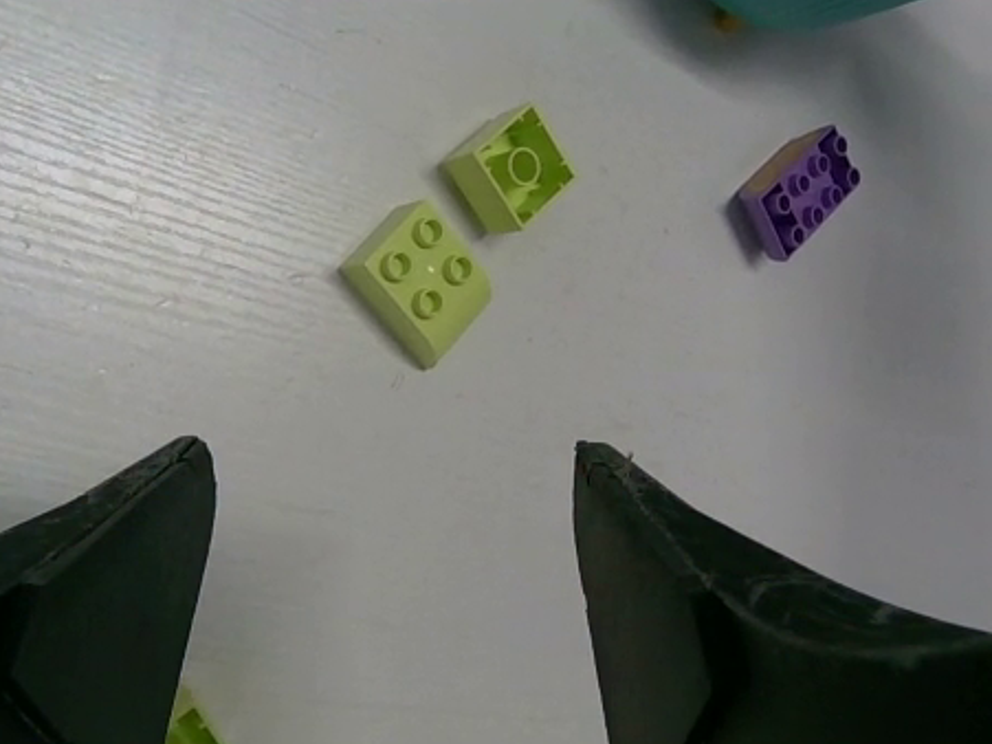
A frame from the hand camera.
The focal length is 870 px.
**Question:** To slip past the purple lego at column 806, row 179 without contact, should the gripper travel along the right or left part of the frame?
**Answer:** Left

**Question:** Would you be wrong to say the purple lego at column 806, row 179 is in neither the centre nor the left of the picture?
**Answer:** No

